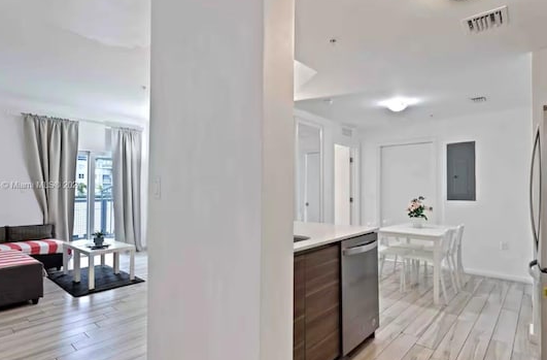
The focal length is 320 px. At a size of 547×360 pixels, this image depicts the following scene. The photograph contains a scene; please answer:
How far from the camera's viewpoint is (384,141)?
5628mm

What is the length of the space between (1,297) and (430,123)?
19.2ft

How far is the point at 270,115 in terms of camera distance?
3.71ft

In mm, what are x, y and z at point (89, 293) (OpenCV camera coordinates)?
(-2048, 1265, 3592)

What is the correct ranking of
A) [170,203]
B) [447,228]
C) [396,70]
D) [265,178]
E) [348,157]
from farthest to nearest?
[348,157], [447,228], [396,70], [170,203], [265,178]

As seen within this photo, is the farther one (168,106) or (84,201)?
(84,201)

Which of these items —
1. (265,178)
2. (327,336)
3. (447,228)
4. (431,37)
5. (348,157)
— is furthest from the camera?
(348,157)

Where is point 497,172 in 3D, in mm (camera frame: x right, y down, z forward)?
(3172, -100, 4406)

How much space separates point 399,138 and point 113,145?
502cm

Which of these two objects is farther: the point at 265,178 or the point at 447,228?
the point at 447,228

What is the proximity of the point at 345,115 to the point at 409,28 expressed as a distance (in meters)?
2.63

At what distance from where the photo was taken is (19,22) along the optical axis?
2489 millimetres

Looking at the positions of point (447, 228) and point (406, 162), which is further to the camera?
point (406, 162)

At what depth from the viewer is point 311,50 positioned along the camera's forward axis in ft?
8.59

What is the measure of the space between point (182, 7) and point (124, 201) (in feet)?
16.6

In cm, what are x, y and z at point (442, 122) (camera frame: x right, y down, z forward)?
(267, -91, 495)

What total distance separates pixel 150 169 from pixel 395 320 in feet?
8.14

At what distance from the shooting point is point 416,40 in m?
2.40

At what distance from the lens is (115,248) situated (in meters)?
4.09

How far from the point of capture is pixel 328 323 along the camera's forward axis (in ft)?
6.32

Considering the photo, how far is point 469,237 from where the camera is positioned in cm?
461

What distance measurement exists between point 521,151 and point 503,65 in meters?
2.00

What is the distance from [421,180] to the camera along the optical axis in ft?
17.1
